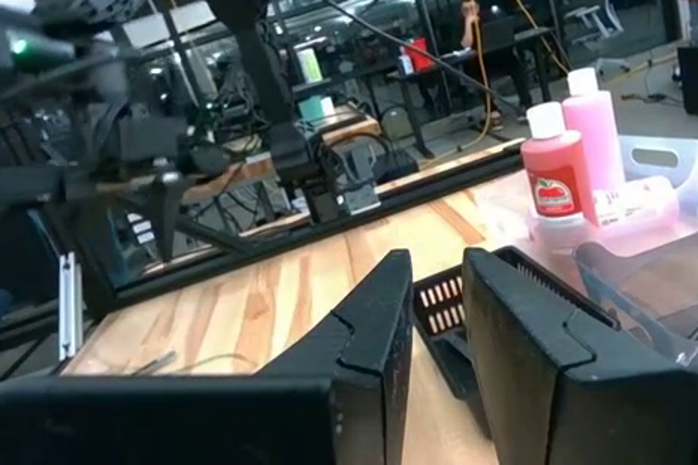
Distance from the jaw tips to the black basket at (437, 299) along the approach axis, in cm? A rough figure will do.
27
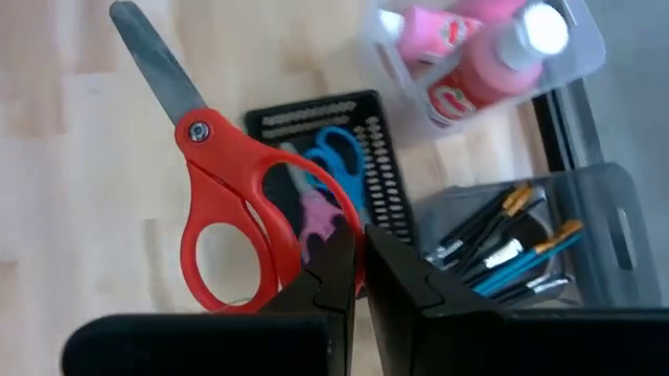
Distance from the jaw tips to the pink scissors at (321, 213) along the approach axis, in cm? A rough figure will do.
18
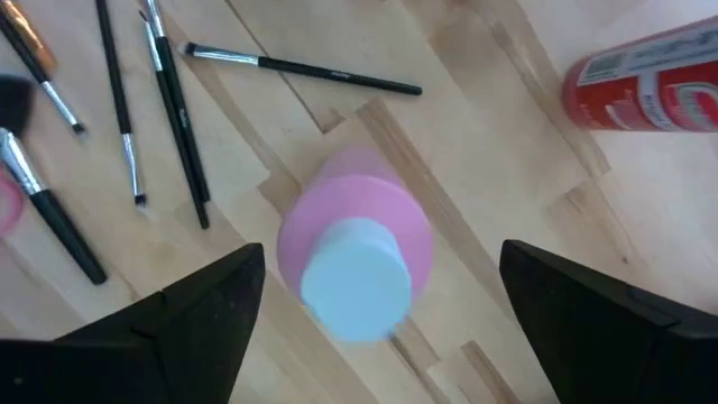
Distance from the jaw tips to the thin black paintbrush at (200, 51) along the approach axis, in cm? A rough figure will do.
15
